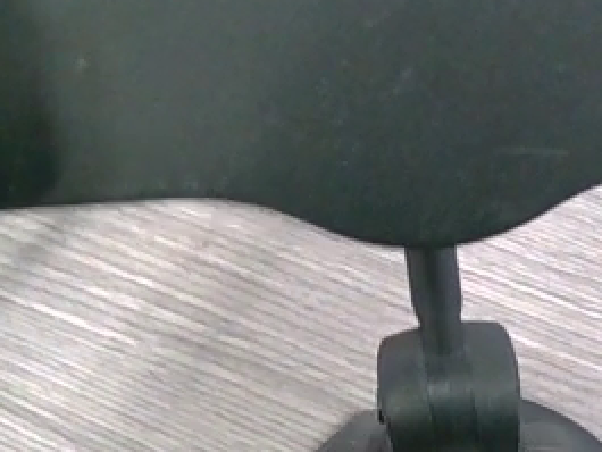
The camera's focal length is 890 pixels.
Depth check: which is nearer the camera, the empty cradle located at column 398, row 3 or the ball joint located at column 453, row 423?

the empty cradle

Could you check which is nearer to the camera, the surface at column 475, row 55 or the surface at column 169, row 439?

the surface at column 475, row 55

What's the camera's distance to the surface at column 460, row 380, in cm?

11.4 cm

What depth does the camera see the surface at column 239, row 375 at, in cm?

27.8 cm

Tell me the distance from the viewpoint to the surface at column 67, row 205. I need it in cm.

7.2 cm

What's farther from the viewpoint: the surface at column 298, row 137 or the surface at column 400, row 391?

the surface at column 400, row 391

